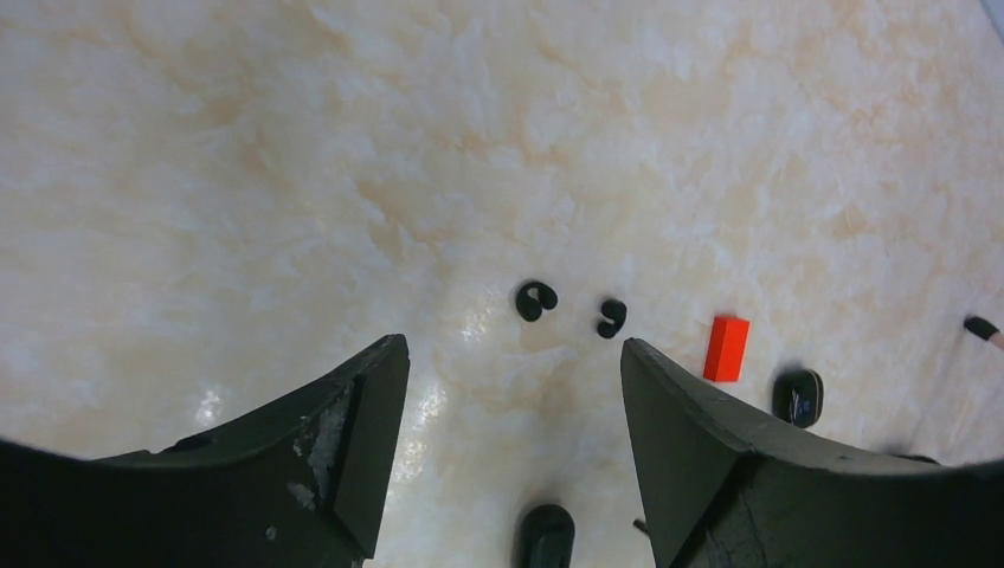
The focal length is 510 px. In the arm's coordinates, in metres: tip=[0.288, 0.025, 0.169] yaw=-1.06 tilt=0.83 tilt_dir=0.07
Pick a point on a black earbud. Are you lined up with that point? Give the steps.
Black earbud: pixel (534, 296)
Where the gripper would land if lowered straight down: (392, 284)
Error right in the image ≈ 0.089 m
Error up in the image ≈ -0.012 m
Image right, in the arm's axes = (cos(yaw), sin(yaw)) = (cos(-1.06), sin(-1.06)) = (0.489, -0.872)
Image up, in the arm's axes = (-sin(yaw), cos(yaw)) = (0.872, 0.489)
Move = error right × image right + error up × image up = 0.089 × (0.489, -0.872) + (-0.012) × (0.872, 0.489) = (0.033, -0.083) m
Target = tip + move = (0.288, 0.025) + (0.033, -0.083) = (0.321, -0.058) m
Length of the move = √(0.033² + (-0.083)²) = 0.089 m
Lined up (within 0.02 m)? 0.089 ≥ 0.02, so no
